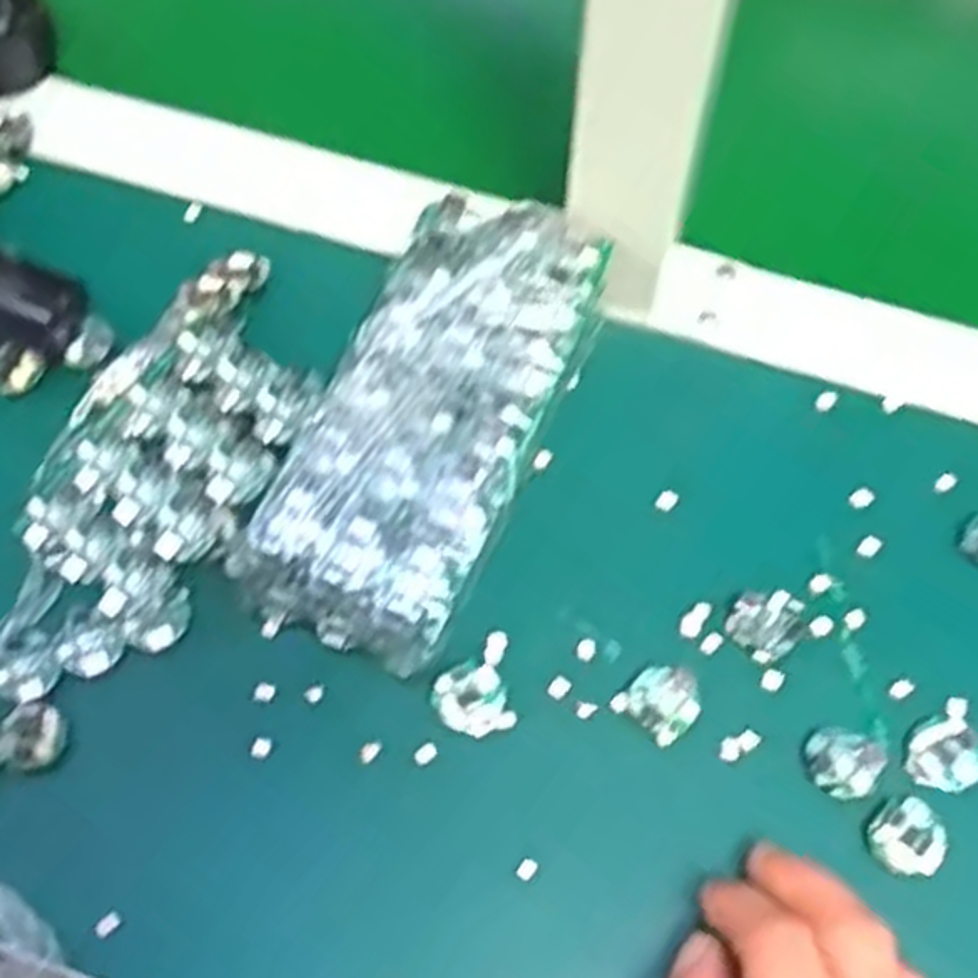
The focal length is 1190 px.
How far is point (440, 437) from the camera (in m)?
0.42
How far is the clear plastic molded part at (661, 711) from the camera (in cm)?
41.9
